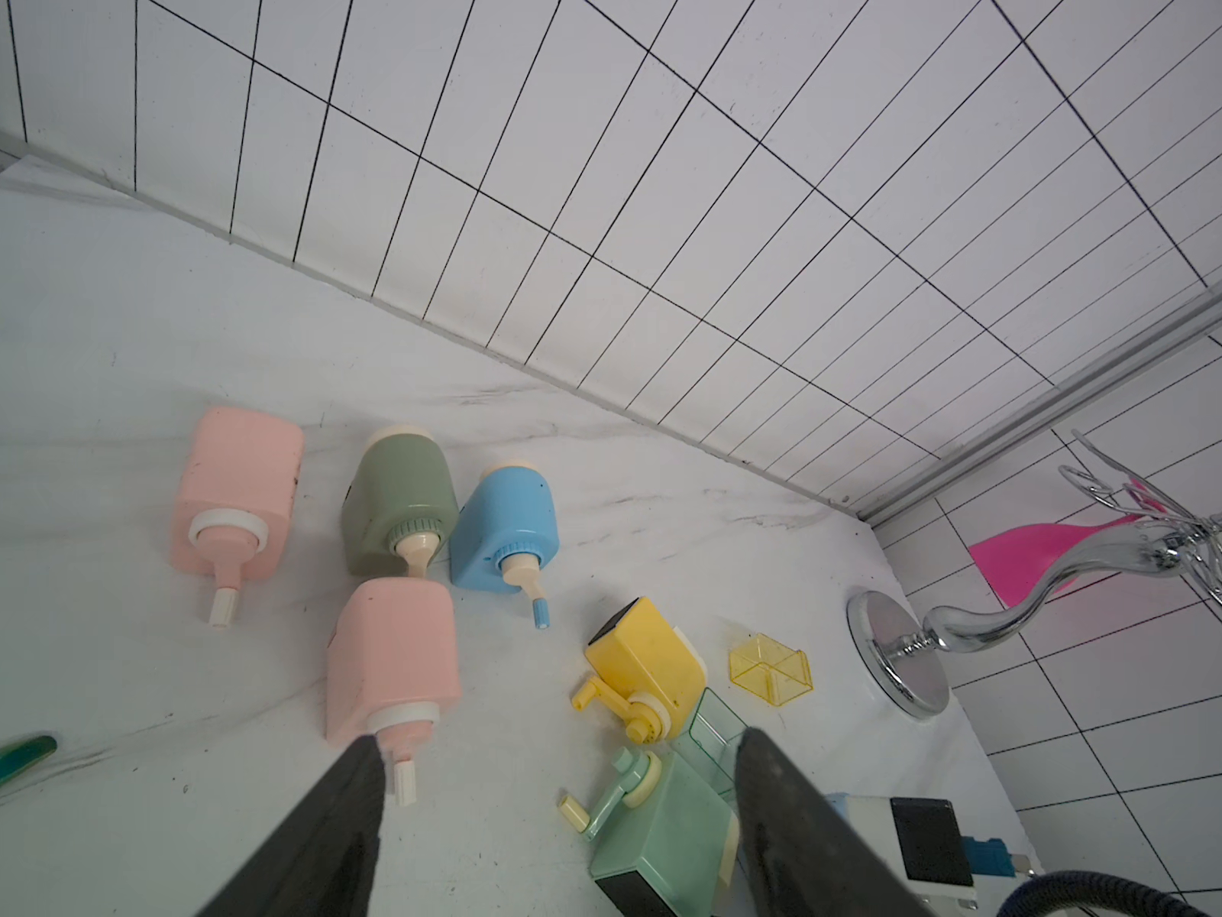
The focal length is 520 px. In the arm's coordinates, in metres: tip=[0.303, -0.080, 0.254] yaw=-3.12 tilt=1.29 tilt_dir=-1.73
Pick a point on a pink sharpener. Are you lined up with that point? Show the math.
Pink sharpener: at (237, 484)
Spot straight below the gripper: (273, 896)
Error right in the picture ≈ -0.082 m
Error up in the picture ≈ 0.145 m
Picture right, in the arm's axes = (cos(yaw), sin(yaw)) = (cos(-3.12), sin(-3.12)) = (-1.000, -0.022)
Picture up, in the arm's axes = (-sin(yaw), cos(yaw)) = (0.022, -1.000)
Move = error right × picture right + error up × picture up = -0.082 × (-1.000, -0.022) + 0.145 × (0.022, -1.000) = (0.085, -0.143) m
Goal = tip + move = (0.303, -0.080) + (0.085, -0.143) = (0.388, -0.223) m
Distance to move = √(0.085² + (-0.143)²) = 0.166 m
Lined up (within 0.02 m)? 0.166 ≥ 0.02, so no
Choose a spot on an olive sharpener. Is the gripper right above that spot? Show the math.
Olive sharpener: at (399, 501)
Spot straight below the gripper: (273, 896)
Error right in the picture ≈ 0.000 m
Error up in the picture ≈ 0.166 m
Picture right, in the arm's axes = (cos(yaw), sin(yaw)) = (cos(-3.12), sin(-3.12)) = (-1.000, -0.022)
Picture up, in the arm's axes = (-sin(yaw), cos(yaw)) = (0.022, -1.000)
Move = error right × picture right + error up × picture up = 0.000 × (-1.000, -0.022) + 0.166 × (0.022, -1.000) = (0.004, -0.166) m
Goal = tip + move = (0.303, -0.080) + (0.004, -0.166) = (0.307, -0.246) m
Distance to move = √(0.004² + (-0.166)²) = 0.166 m
Lined up (within 0.02 m)? 0.166 ≥ 0.02, so no
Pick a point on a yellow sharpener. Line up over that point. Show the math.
Yellow sharpener: at (645, 663)
Spot straight below the gripper: (273, 896)
Error right in the picture ≈ 0.208 m
Error up in the picture ≈ 0.135 m
Picture right, in the arm's axes = (cos(yaw), sin(yaw)) = (cos(-3.12), sin(-3.12)) = (-1.000, -0.022)
Picture up, in the arm's axes = (-sin(yaw), cos(yaw)) = (0.022, -1.000)
Move = error right × picture right + error up × picture up = 0.208 × (-1.000, -0.022) + 0.135 × (0.022, -1.000) = (-0.205, -0.140) m
Goal = tip + move = (0.303, -0.080) + (-0.205, -0.140) = (0.098, -0.220) m
Distance to move = √((-0.205)² + (-0.140)²) = 0.248 m
Lined up before the move (within 0.02 m)? 0.248 ≥ 0.02, so no
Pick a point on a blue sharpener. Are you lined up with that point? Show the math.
Blue sharpener: at (506, 524)
Spot straight below the gripper: (273, 896)
Error right in the picture ≈ 0.071 m
Error up in the picture ≈ 0.179 m
Picture right, in the arm's axes = (cos(yaw), sin(yaw)) = (cos(-3.12), sin(-3.12)) = (-1.000, -0.022)
Picture up, in the arm's axes = (-sin(yaw), cos(yaw)) = (0.022, -1.000)
Move = error right × picture right + error up × picture up = 0.071 × (-1.000, -0.022) + 0.179 × (0.022, -1.000) = (-0.067, -0.181) m
Goal = tip + move = (0.303, -0.080) + (-0.067, -0.181) = (0.236, -0.261) m
Distance to move = √((-0.067)² + (-0.181)²) = 0.193 m
Lined up (within 0.02 m)? 0.193 ≥ 0.02, so no
